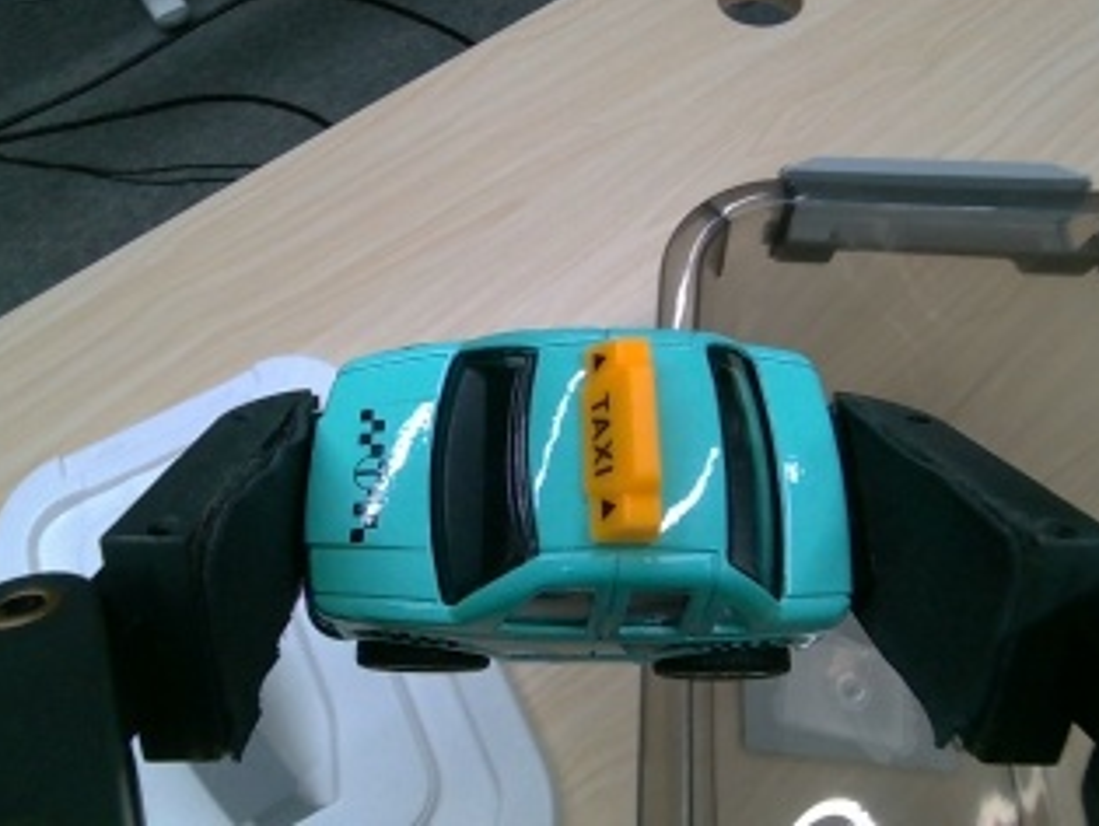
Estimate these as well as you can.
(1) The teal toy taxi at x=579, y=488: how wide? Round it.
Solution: 4 centimetres.
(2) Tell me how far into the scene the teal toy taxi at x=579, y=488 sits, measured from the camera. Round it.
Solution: 8 centimetres.
